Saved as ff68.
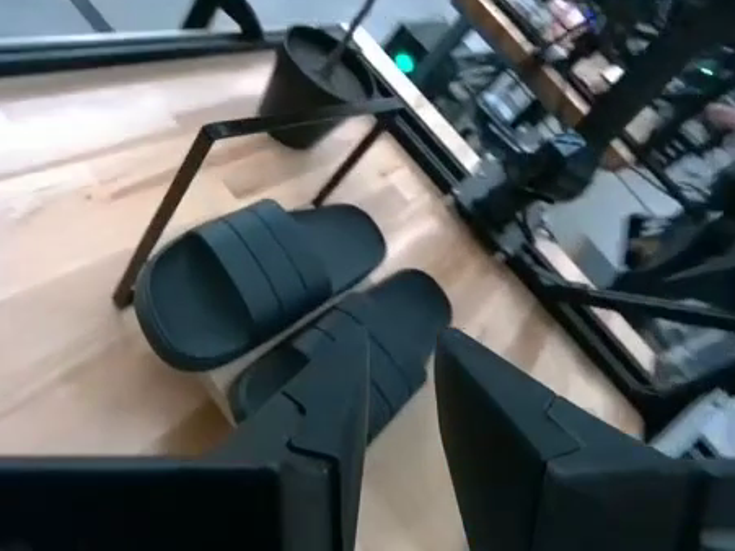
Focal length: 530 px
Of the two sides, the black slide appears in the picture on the left.
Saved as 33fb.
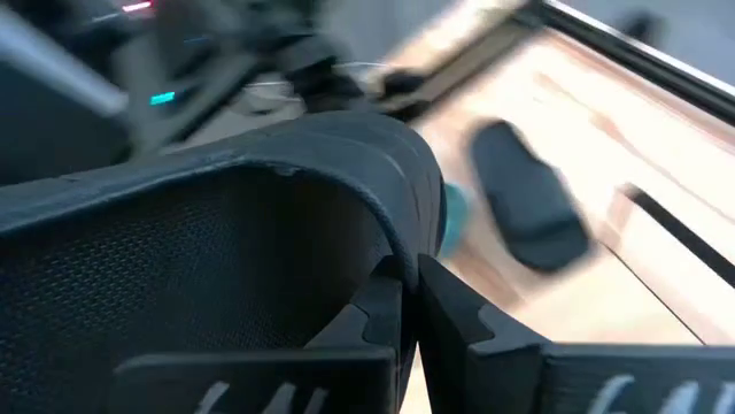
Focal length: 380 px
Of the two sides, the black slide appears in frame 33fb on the right.
